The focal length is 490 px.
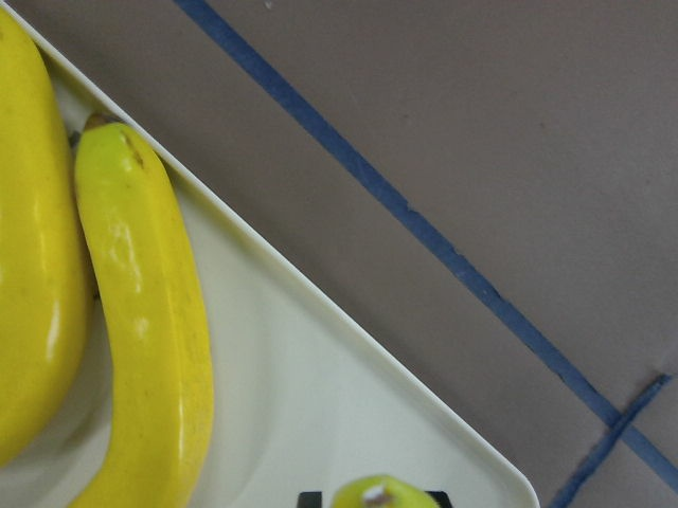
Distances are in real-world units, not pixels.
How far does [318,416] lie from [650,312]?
0.186 metres

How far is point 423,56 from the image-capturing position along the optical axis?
23.2 cm

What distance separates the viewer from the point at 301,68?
0.223 meters

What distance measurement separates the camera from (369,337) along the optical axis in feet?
0.753

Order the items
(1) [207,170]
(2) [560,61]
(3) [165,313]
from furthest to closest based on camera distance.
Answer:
(2) [560,61] → (1) [207,170] → (3) [165,313]

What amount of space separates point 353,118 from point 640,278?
175 millimetres

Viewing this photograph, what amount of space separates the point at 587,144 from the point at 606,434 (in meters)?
0.154

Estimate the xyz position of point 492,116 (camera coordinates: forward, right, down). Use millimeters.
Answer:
(240, 74, -68)

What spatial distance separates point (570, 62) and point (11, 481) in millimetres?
323

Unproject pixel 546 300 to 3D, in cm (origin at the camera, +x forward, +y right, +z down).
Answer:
(25.2, 10.5, 2.2)

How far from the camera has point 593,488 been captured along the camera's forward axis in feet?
0.865

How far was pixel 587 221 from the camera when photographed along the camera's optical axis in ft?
0.831

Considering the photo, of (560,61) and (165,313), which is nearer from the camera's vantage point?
(165,313)

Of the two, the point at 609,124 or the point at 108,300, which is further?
the point at 609,124

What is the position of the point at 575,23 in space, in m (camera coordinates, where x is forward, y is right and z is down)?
(0.246, 0.118, -0.117)

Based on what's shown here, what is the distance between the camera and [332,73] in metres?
0.225

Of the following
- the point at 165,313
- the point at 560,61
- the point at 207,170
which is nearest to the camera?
the point at 165,313

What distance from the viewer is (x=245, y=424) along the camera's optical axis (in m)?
0.225

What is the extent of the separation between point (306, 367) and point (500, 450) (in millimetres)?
111

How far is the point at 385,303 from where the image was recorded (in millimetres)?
236

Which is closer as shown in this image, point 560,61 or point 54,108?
point 54,108

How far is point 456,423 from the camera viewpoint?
24.0 centimetres

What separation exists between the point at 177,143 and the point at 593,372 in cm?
23.7
